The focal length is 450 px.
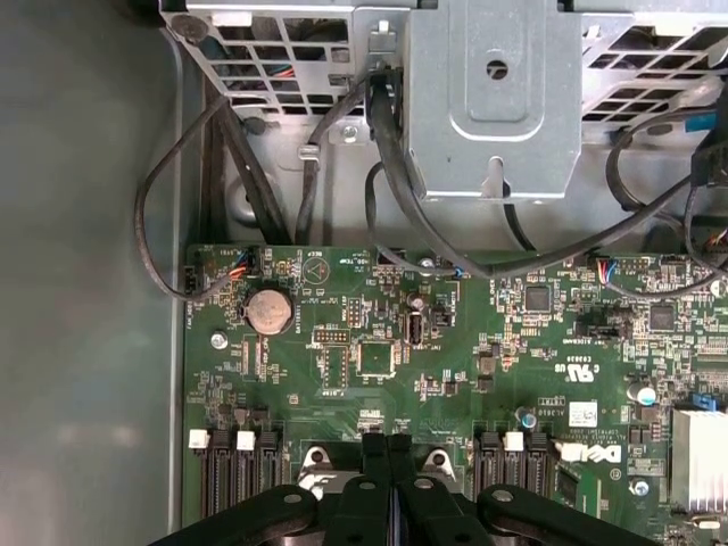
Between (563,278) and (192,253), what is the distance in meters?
0.171

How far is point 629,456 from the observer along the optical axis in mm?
206

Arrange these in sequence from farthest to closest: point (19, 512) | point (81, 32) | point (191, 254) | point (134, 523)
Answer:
point (191, 254) → point (134, 523) → point (81, 32) → point (19, 512)

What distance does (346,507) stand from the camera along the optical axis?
98 millimetres

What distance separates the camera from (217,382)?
20.8 cm

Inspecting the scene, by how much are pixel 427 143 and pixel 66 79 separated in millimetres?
105

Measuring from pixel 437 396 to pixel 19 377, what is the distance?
15.6 cm

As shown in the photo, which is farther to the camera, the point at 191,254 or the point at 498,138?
the point at 191,254

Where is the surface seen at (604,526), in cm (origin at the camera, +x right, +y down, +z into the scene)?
(5.1, 5.2, 9.3)

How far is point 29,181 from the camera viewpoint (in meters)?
0.115

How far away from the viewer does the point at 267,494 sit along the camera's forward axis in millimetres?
107

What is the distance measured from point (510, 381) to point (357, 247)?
9.3 centimetres

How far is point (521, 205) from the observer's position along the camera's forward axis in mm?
219

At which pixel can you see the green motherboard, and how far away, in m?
[375,342], 0.207 m

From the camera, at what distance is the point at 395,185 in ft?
0.460

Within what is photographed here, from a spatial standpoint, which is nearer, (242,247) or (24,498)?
(24,498)

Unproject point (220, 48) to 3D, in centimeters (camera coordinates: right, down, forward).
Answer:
(-4.8, -7.8, 15.2)

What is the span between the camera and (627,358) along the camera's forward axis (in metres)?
0.207
